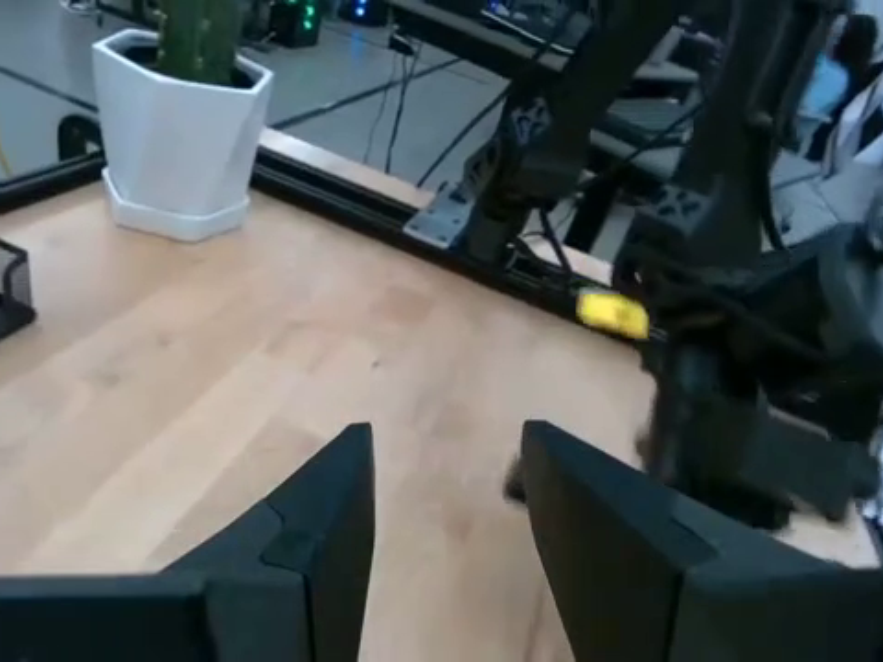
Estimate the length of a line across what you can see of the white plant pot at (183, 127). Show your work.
Actual size ~ 12.8 cm
Opposite edges: (99, 123), (255, 153)
Size in pixels = sqrt((255 - 99)**2 + (153 - 123)**2) = 159 px
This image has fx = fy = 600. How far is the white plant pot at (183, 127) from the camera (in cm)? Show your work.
Distance from the camera = focal length * actual size / size in pixels = 600 * 12.8 / 159 = 48.3 cm
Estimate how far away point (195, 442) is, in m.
0.354
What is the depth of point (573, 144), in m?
0.505
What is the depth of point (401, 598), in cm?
30.7
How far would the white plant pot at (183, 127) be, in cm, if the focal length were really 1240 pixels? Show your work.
Distance from the camera = focal length * actual size / size in pixels = 1240 * 12.8 / 159 = 99.8 cm
